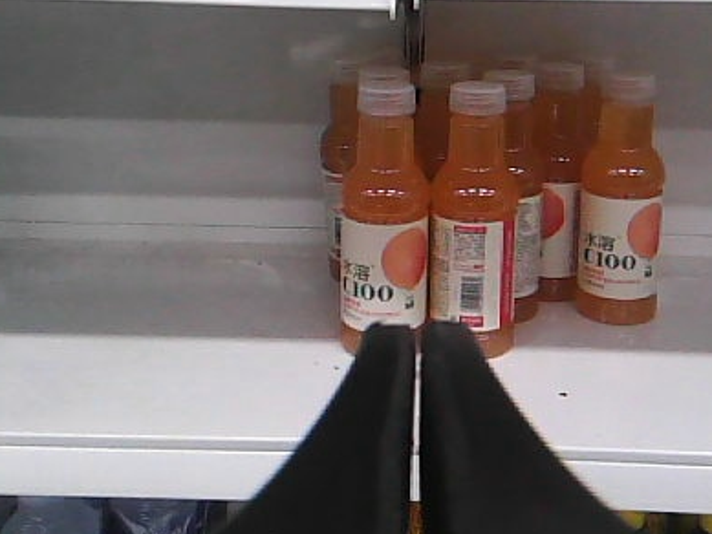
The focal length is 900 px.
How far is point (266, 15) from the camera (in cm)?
82.5
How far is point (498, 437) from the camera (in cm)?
8.7
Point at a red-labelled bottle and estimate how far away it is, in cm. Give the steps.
Pixel: (621, 211)
Endpoints: (615, 322), (629, 74)
Size in pixels = √((629 - 615)² + (322 - 74)²) = 248 px
True size ≈ 19.4 cm
Distance from the camera = focal length × true size / size in pixels = 900 × 19.4 / 248 = 70.4 cm
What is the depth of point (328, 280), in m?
0.788
